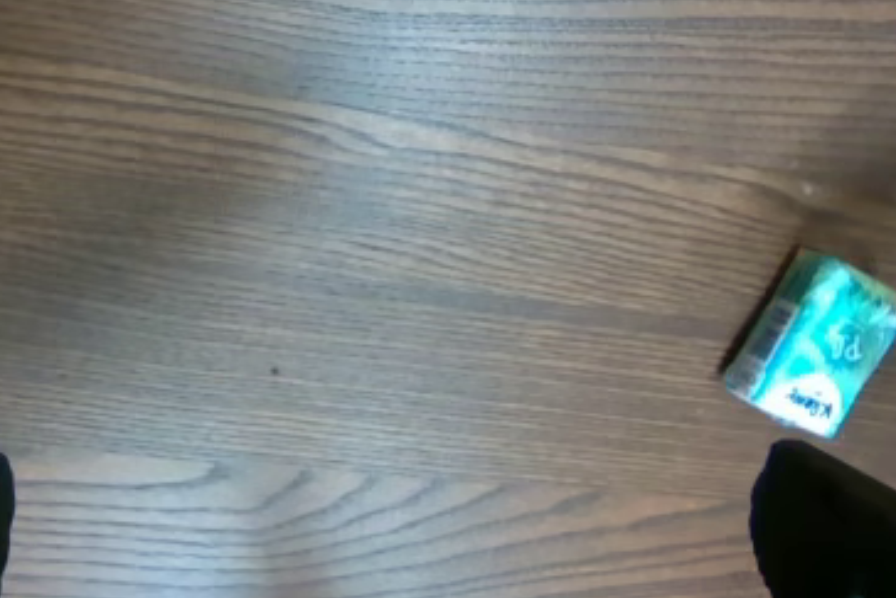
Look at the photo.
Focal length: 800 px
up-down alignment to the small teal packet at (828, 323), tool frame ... 5.4 in down
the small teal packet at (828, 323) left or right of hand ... Right
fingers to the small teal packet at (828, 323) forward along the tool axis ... 8.7 in
